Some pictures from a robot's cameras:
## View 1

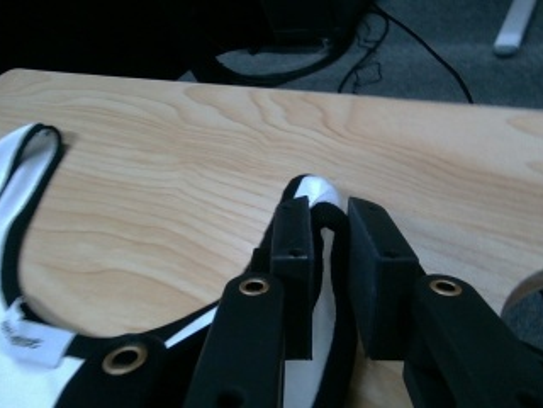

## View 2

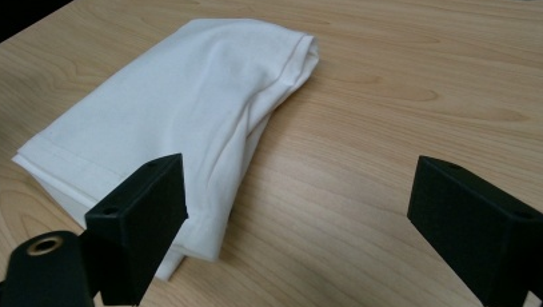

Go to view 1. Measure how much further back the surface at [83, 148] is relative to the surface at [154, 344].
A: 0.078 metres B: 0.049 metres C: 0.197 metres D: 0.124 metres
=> C
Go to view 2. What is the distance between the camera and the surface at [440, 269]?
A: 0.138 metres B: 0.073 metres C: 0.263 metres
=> A
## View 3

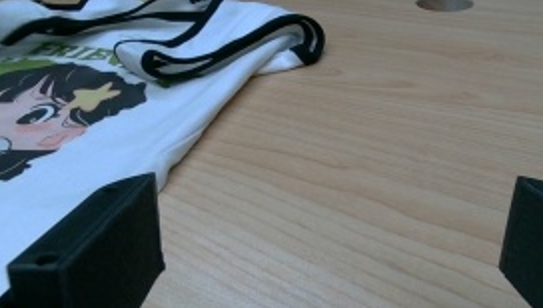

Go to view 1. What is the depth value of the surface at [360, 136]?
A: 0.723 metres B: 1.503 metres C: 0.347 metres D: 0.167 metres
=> D
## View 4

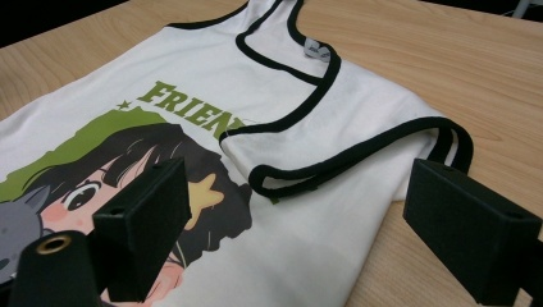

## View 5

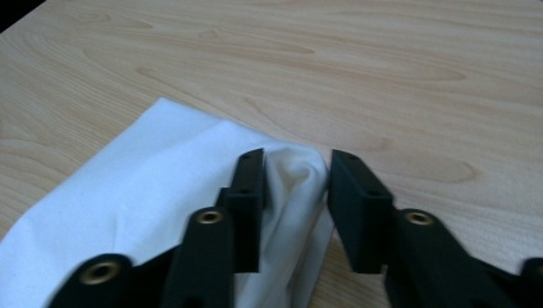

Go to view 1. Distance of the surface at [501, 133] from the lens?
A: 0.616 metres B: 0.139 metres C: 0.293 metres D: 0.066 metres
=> B
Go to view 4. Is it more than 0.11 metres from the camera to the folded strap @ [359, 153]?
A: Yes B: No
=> A
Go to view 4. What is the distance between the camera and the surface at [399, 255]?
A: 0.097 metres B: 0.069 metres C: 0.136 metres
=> C
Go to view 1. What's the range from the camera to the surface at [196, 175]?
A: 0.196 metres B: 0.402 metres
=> A
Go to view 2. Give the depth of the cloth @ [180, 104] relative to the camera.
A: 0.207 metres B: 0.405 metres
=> A
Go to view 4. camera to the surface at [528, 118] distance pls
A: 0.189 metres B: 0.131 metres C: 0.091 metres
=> A
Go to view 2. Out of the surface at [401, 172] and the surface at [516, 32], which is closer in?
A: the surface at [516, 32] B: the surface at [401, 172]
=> B
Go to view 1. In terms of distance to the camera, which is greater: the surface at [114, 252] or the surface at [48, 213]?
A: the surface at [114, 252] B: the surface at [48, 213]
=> B
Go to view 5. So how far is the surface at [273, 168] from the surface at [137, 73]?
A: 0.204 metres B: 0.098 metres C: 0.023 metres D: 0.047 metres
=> A
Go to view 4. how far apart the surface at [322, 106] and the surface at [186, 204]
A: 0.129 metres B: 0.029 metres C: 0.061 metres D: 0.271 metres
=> A
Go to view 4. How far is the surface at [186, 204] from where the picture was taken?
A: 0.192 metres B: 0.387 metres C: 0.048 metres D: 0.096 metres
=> D
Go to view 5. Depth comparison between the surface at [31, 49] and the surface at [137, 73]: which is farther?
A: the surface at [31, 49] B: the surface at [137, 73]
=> A
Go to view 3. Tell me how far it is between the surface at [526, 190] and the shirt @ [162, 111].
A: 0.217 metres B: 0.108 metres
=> A
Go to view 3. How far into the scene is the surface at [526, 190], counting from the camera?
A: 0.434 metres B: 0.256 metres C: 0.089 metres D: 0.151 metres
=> C
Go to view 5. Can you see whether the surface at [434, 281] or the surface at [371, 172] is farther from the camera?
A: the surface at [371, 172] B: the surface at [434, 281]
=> A
